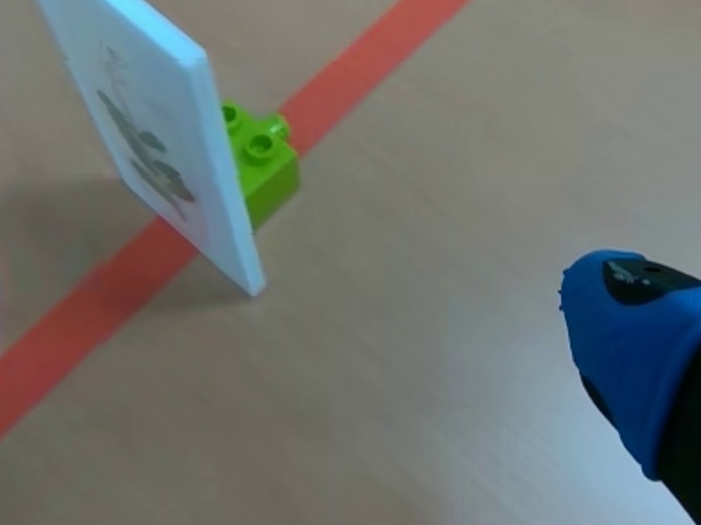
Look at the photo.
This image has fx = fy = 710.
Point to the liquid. not in the image
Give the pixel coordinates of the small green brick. (257, 160)
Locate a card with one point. (135, 110)
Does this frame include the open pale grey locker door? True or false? false
